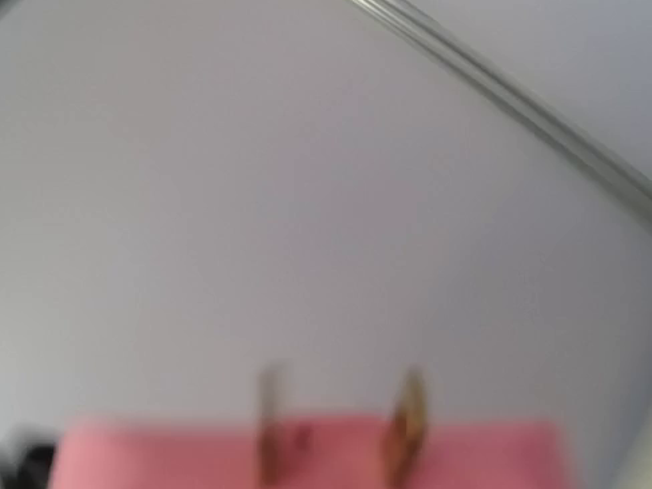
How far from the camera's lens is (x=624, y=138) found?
775 millimetres

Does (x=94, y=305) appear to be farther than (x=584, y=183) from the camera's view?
No

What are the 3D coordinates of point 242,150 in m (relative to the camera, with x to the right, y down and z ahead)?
(-0.093, -0.105, 0.752)

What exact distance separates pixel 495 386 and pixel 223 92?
45.7cm

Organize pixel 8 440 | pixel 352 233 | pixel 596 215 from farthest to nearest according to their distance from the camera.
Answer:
pixel 596 215
pixel 352 233
pixel 8 440

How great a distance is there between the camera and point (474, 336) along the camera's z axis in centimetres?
76.7

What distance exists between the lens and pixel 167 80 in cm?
75.0

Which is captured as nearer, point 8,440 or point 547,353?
point 8,440

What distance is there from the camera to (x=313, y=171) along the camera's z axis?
0.765m

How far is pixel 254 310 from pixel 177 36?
330 millimetres

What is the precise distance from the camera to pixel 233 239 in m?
0.731

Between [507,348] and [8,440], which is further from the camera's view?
[507,348]

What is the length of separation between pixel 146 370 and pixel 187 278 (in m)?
0.106

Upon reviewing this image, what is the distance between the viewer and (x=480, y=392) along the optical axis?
757 millimetres

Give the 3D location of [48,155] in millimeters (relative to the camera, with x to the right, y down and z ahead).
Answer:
(-302, -96, 706)

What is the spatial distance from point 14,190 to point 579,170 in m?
0.675

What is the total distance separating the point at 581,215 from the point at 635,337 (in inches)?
6.59

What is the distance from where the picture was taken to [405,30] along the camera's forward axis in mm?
814

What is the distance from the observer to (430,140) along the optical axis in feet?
2.635

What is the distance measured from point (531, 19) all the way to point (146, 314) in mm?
521

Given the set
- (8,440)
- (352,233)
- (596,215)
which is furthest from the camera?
(596,215)

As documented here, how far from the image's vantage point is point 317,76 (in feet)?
2.590

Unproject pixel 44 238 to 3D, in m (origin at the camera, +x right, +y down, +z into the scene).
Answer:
(-0.297, -0.005, 0.689)
